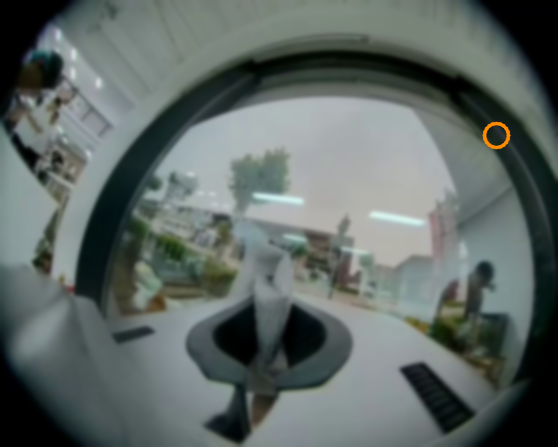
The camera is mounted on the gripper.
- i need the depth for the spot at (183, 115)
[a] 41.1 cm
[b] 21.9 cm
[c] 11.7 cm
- a
